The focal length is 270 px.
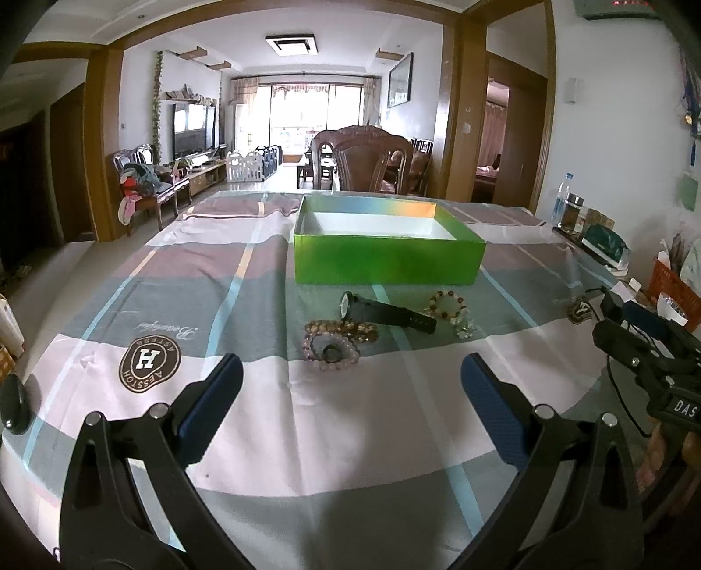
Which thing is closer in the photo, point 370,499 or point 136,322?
point 370,499

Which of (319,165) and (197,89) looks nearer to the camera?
(319,165)

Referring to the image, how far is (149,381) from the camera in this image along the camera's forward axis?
19.2 centimetres

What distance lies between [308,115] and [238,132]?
157.6 centimetres

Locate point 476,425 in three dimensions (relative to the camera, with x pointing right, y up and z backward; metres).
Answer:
(0.110, -0.129, -0.191)

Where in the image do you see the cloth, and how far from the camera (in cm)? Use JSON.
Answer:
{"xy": [351, 439], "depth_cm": 18.2}

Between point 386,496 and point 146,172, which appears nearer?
point 386,496

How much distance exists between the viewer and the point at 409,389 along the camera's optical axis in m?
0.228

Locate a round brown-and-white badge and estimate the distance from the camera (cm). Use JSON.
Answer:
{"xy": [150, 362], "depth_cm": 21.2}

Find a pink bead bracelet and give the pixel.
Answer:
(331,347)

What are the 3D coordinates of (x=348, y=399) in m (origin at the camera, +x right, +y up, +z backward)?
(-0.001, -0.104, -0.215)

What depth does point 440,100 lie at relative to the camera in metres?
2.061

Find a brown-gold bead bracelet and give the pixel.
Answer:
(346,327)

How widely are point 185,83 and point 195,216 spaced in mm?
4394

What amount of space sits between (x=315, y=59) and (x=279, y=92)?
1141 millimetres

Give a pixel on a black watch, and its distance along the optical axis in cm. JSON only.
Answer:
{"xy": [386, 310], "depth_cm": 29.3}

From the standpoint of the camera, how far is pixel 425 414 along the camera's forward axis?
0.204 metres

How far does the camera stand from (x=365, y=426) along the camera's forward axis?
192 mm

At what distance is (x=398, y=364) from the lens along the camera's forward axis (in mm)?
255

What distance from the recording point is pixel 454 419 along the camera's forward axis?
0.199 metres

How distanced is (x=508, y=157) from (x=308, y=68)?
4.373m

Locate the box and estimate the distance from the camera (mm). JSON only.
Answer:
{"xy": [388, 263], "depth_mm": 358}

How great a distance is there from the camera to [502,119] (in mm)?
4186
